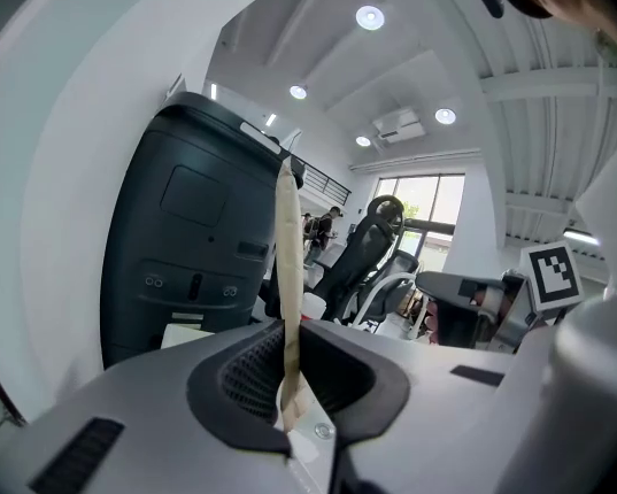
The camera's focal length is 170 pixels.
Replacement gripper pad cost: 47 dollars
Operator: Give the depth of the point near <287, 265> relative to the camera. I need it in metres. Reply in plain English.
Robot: 0.10 metres, roughly.
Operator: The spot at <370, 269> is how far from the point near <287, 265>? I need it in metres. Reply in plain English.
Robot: That's roughly 0.87 metres.
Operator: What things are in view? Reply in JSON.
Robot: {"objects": ["black gripper fingers", "pale narrow strip", "large dark panel", "black office chair", "person in dark clothes", "window", "ceiling lights", "railing", "black and white square marker"]}
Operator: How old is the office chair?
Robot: The photo can't show how old the chair is.
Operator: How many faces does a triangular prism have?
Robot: Five faces
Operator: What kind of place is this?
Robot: It's an indoor room with white walls, a high white ceiling with round lights, and a large window.
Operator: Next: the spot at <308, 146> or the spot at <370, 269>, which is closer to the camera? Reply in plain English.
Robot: The spot at <370, 269> is nearer.
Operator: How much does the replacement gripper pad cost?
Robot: 47 dollars
